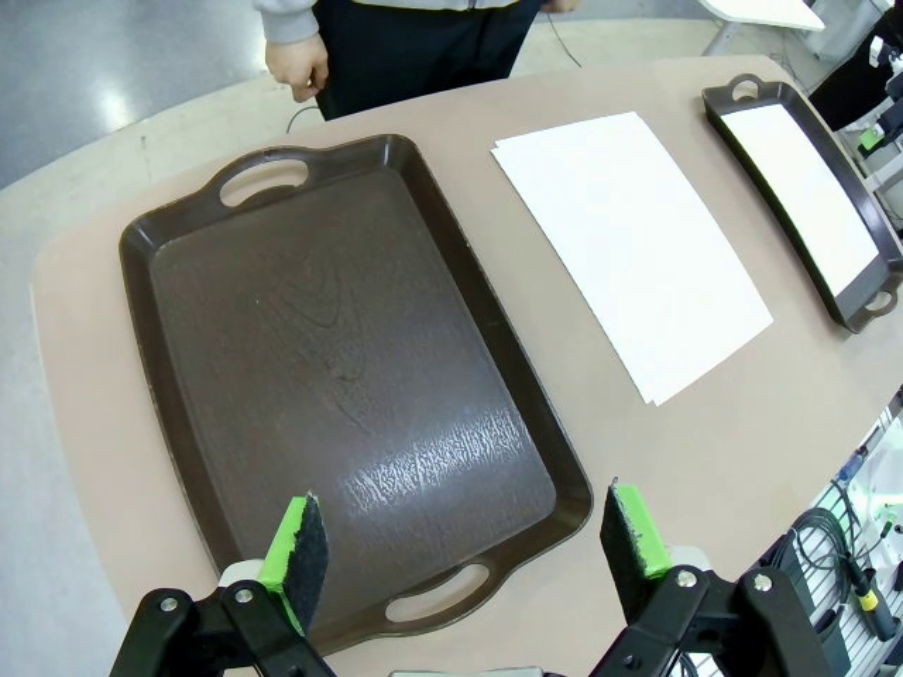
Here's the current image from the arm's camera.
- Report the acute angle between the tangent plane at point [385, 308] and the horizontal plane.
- 0°
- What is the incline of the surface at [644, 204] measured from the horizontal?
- 0°
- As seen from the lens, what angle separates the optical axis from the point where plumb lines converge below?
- 21°
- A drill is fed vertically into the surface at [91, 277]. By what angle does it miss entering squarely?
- 0°
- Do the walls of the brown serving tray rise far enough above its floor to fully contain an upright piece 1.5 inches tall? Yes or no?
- no
